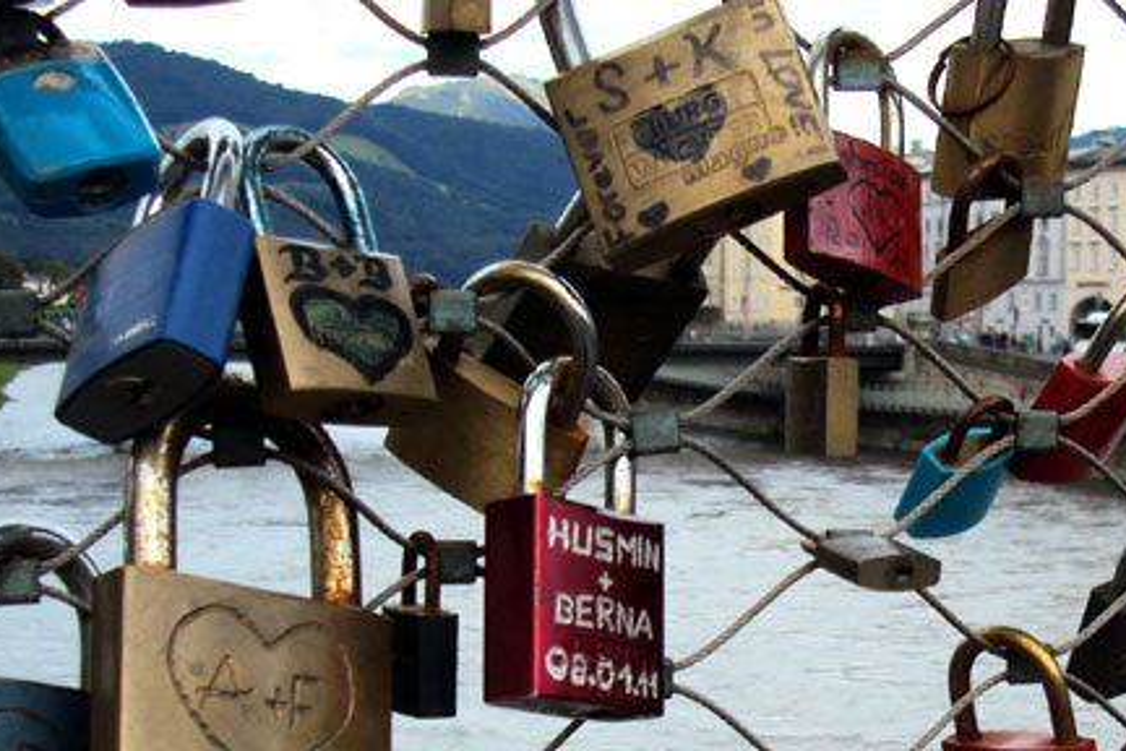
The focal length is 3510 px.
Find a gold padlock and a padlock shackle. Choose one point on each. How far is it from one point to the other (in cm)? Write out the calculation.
Gold padlock: pixel (329, 306), depth ≈ 73.8 cm
Padlock shackle: pixel (285, 439), depth ≈ 78.2 cm
Offset in the image plane ≈ 3.3 cm
Depth offset = 78.2 - 73.8 = 4.4 cm
Total distance = √(offset in the image plane² + depth offset²) = √(3.3² + 4.4²) = 5.5 cm
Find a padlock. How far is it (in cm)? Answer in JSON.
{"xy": [572, 580], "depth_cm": 73.7}
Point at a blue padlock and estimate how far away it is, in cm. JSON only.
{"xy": [162, 301], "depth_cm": 69.5}
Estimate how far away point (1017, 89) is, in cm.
92.9
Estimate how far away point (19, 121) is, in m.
0.758
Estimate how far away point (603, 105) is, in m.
0.803
